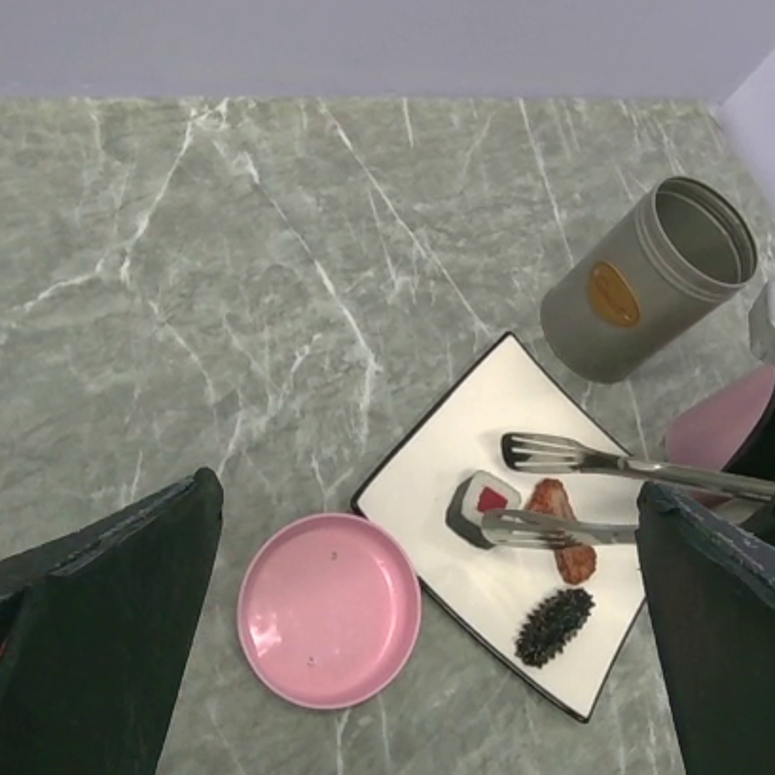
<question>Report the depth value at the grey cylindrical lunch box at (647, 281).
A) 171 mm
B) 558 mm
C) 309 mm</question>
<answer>B) 558 mm</answer>
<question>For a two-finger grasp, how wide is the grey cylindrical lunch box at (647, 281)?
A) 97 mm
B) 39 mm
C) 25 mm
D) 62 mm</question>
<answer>A) 97 mm</answer>
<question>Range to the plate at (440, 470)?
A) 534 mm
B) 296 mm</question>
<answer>A) 534 mm</answer>
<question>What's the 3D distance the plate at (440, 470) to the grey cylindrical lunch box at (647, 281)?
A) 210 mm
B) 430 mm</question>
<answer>A) 210 mm</answer>
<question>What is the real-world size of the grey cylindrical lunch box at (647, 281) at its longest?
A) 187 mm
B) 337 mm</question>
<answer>A) 187 mm</answer>
